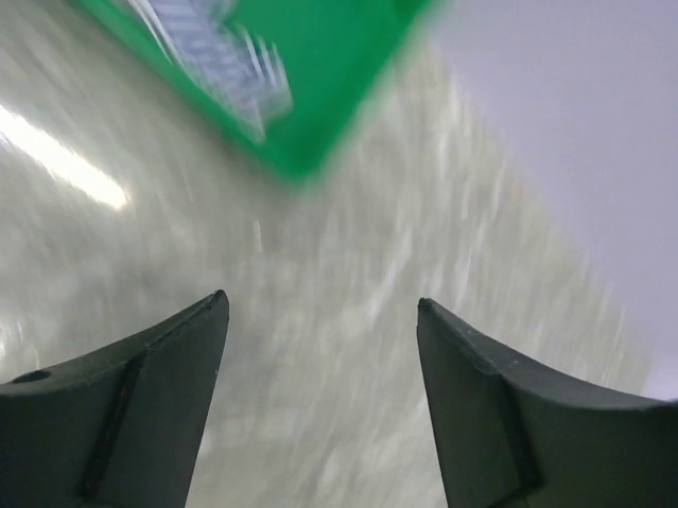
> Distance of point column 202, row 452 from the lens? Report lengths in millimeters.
It's 347 millimeters away.
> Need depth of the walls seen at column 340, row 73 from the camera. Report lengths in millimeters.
386 millimeters or so.
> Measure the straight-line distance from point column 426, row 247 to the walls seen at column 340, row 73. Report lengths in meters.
0.202 meters
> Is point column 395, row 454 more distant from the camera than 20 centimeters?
Yes.
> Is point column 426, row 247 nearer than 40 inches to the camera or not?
Yes.
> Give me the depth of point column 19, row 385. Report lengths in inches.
About 2.7 inches.
